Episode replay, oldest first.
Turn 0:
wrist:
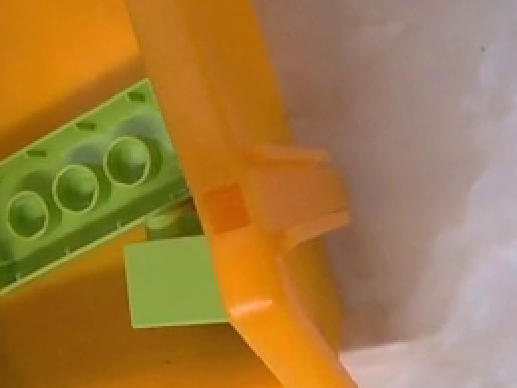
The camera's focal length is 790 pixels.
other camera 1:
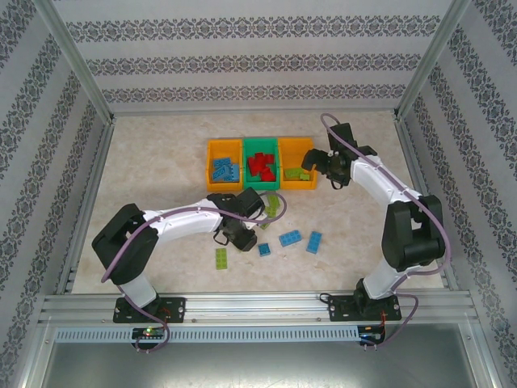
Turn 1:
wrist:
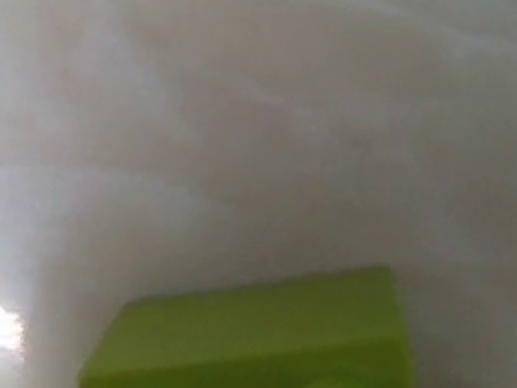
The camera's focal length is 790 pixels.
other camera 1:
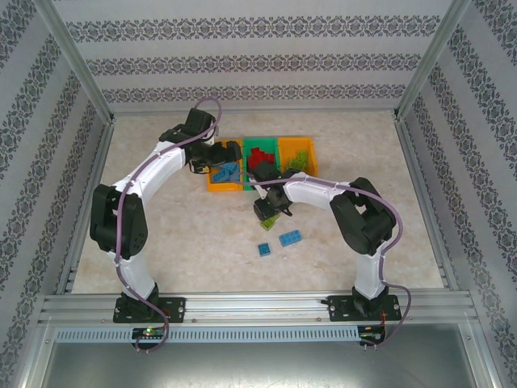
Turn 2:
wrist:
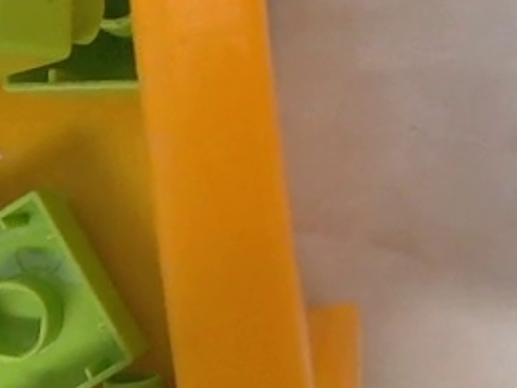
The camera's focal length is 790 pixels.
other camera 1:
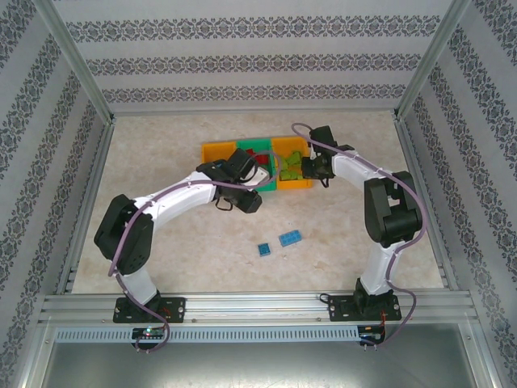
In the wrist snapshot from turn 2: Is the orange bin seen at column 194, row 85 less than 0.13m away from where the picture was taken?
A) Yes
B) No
A)
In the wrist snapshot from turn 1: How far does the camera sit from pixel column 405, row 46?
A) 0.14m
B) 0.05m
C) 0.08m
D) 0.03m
C)
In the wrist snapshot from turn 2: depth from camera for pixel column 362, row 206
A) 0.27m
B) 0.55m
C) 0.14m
C)
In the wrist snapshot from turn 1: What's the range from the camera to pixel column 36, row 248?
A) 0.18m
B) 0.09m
B)
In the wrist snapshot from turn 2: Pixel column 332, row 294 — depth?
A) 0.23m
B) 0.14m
B)
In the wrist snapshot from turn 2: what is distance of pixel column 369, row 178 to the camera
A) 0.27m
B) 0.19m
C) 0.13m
C)
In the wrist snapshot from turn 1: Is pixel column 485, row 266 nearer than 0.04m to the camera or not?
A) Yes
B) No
B)
